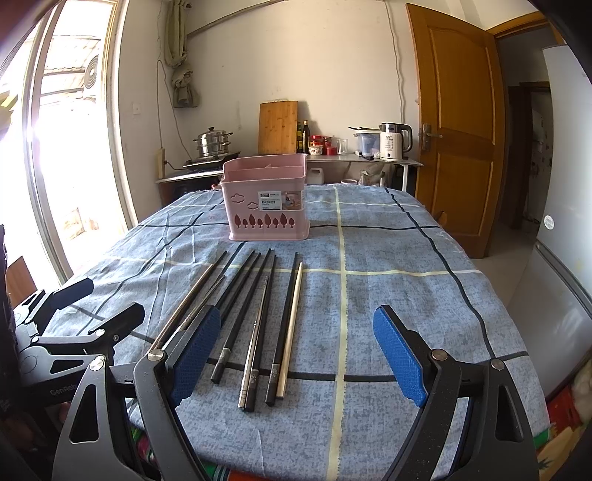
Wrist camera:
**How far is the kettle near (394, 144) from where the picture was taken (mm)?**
The camera is 1158 mm from the kettle near (394, 144).

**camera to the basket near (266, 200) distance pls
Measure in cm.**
It's roughly 37 cm from the lens.

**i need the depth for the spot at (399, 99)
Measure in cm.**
I'd estimate 136 cm.

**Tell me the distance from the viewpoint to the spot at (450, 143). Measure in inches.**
The spot at (450, 143) sits about 45 in away.

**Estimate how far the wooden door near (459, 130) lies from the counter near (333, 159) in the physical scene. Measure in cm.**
~94 cm

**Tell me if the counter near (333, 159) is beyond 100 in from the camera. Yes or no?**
no

